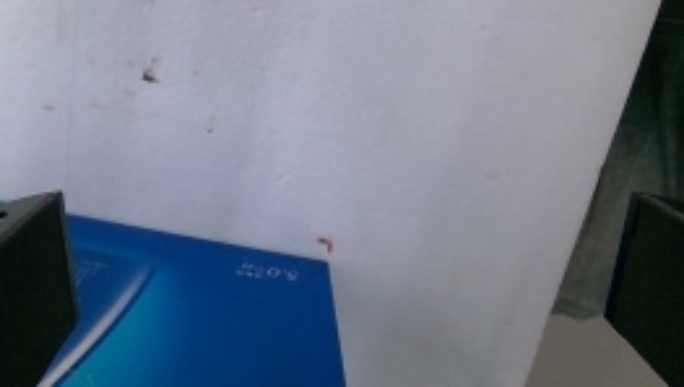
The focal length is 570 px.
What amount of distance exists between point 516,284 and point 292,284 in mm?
142

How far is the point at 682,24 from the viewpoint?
0.411 m

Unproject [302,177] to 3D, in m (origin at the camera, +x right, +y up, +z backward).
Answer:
(-0.023, 0.009, -0.318)

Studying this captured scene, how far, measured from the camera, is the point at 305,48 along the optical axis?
29.8cm

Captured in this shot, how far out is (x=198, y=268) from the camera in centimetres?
28.8

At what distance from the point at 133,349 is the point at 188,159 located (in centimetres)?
12.6

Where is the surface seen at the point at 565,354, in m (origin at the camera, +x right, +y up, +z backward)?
(0.432, -0.314, -1.133)

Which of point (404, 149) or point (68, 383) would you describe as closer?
point (68, 383)

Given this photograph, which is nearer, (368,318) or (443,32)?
(443,32)

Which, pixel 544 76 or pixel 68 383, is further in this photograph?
pixel 544 76

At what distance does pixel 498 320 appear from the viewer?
35.7cm

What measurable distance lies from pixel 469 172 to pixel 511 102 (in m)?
0.044

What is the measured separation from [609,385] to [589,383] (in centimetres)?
4.4

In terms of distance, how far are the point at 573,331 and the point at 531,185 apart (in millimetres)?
891

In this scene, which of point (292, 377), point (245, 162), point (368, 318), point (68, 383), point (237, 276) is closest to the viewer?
point (68, 383)

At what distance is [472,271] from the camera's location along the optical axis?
1.134 feet

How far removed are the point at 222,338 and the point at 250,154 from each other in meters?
0.115

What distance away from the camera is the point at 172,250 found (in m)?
0.300

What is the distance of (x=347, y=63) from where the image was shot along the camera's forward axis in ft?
0.992

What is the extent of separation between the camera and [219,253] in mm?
311

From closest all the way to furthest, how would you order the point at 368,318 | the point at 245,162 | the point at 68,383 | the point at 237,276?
1. the point at 68,383
2. the point at 237,276
3. the point at 245,162
4. the point at 368,318

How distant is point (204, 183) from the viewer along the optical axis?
314 mm

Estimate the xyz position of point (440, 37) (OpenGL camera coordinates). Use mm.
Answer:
(51, 82, -303)
